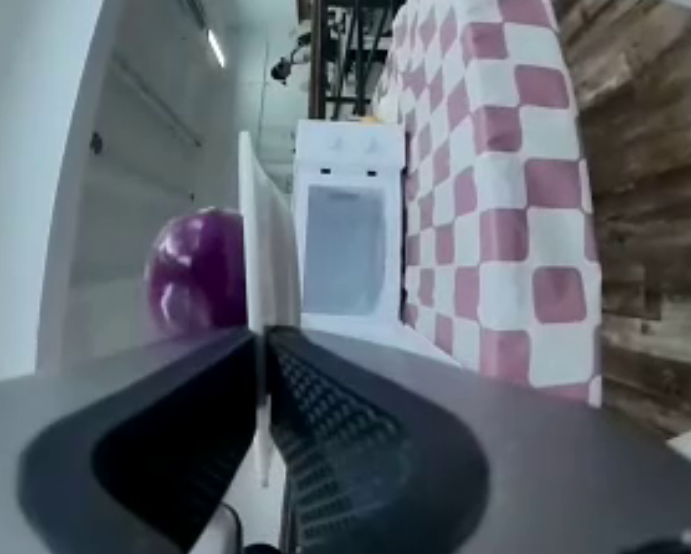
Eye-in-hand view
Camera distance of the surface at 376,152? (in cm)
approx. 78 centimetres

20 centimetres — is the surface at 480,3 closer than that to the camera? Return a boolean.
false

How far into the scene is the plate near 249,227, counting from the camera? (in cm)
approx. 11 centimetres

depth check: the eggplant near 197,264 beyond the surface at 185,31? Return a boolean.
false

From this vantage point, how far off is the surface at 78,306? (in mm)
approx. 3190 millimetres

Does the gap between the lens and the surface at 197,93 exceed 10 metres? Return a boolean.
false

